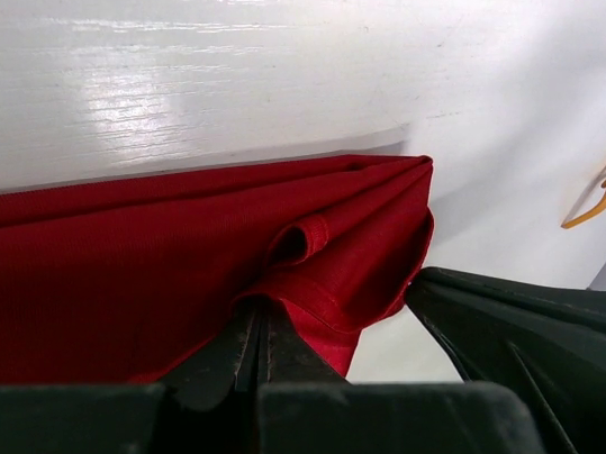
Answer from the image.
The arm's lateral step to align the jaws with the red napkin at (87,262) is 35 mm to the left.
